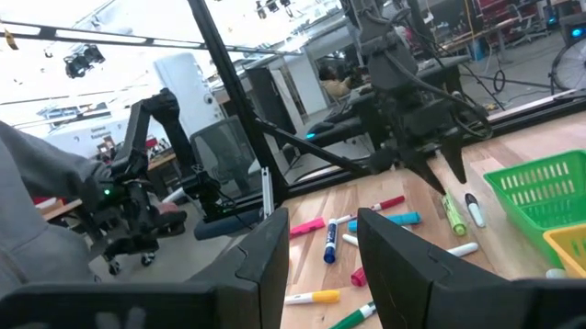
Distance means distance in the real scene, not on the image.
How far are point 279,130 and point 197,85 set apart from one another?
3.369 m

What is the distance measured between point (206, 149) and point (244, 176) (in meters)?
0.384

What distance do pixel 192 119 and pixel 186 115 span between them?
9.4cm

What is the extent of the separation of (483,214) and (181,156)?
0.729 m

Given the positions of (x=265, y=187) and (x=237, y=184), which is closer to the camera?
(x=265, y=187)

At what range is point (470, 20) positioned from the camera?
4087 mm

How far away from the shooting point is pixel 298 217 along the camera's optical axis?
2.229 feet

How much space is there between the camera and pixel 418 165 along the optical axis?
45.2 centimetres

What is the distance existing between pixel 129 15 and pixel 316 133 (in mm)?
3594

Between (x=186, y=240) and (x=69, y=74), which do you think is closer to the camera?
(x=186, y=240)

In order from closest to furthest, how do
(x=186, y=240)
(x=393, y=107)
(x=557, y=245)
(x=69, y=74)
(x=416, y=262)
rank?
(x=416, y=262)
(x=557, y=245)
(x=393, y=107)
(x=186, y=240)
(x=69, y=74)

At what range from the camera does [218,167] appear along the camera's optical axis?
8.266ft

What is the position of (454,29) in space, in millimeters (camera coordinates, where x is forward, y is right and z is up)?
(4150, 2261, 1881)

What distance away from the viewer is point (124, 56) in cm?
397.9

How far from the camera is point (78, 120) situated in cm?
394.1

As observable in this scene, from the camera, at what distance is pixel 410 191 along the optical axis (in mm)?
572

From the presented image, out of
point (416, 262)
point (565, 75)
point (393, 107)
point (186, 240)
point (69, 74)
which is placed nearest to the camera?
point (416, 262)

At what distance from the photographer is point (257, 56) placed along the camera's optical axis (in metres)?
4.357

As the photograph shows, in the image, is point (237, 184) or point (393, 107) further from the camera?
point (237, 184)

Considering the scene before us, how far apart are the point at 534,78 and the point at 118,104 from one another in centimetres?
512.5

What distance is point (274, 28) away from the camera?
169.22 inches

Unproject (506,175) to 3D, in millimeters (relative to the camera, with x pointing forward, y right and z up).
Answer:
(397, 287, -15)

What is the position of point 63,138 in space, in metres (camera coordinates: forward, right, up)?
(3.866, -2.967, 0.339)
